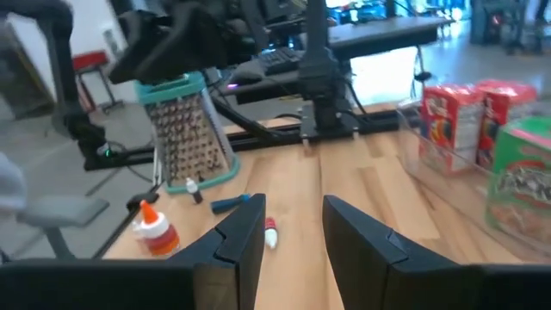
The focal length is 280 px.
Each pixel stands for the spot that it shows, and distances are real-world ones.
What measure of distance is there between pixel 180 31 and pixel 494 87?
39.8 centimetres

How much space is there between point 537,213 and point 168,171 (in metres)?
0.53

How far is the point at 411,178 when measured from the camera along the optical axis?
17.13 inches

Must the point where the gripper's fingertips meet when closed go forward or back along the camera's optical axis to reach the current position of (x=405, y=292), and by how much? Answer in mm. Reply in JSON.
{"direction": "back", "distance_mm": 57}

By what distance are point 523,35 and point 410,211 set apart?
4.80 meters

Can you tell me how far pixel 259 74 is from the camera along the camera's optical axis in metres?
1.05

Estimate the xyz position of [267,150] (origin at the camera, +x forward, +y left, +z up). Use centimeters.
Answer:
(63.0, 1.3, 1.5)

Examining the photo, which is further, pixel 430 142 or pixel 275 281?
pixel 430 142

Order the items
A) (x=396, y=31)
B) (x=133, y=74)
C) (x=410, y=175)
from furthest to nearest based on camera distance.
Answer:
1. (x=396, y=31)
2. (x=410, y=175)
3. (x=133, y=74)

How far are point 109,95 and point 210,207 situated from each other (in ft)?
18.58

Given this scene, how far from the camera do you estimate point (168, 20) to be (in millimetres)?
288

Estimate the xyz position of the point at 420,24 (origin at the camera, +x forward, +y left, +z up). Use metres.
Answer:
(0.890, -0.473, 0.426)

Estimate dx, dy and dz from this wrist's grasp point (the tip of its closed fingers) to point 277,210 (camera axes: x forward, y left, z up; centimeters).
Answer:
(32.5, 0.4, -6.4)

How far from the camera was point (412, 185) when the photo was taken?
1.378ft

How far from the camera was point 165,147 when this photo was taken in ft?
1.69

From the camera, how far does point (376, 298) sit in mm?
64

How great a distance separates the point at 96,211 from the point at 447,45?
5.71 meters

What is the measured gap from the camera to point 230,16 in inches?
9.76

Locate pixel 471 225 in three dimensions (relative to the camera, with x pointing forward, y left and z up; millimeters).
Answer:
(333, -238, -82)

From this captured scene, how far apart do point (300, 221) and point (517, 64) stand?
13.530 feet

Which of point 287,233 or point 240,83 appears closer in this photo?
point 287,233

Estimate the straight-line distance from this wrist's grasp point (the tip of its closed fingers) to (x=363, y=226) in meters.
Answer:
0.04

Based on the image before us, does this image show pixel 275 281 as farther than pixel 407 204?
No

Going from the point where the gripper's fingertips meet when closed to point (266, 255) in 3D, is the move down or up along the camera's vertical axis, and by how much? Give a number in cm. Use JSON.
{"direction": "down", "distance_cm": 10.7}

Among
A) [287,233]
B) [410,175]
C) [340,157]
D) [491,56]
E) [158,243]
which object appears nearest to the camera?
[158,243]

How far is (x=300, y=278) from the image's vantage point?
317 mm

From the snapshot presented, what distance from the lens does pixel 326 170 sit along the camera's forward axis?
50.9 centimetres
